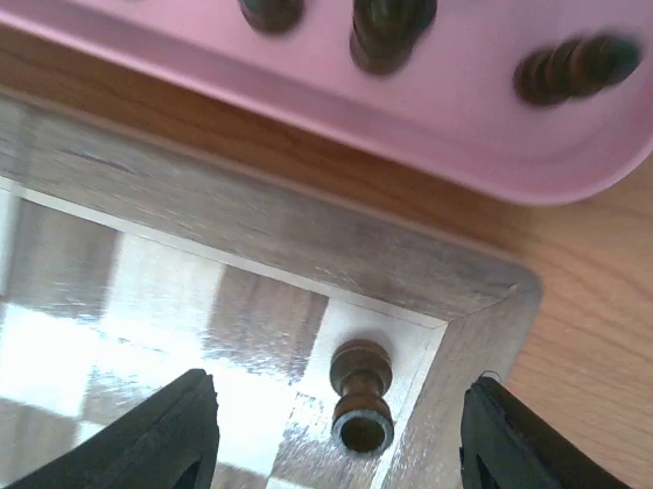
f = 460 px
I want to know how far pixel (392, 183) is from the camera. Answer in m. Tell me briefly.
It's roughly 0.141 m from the lens.
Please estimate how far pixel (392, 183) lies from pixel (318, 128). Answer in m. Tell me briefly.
Just about 0.031 m.
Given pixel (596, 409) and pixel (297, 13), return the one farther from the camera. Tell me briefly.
The more distant is pixel (596, 409).
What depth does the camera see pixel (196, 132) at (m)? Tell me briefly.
That's 0.141 m.
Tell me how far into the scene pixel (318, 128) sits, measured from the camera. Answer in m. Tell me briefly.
Around 0.124 m.
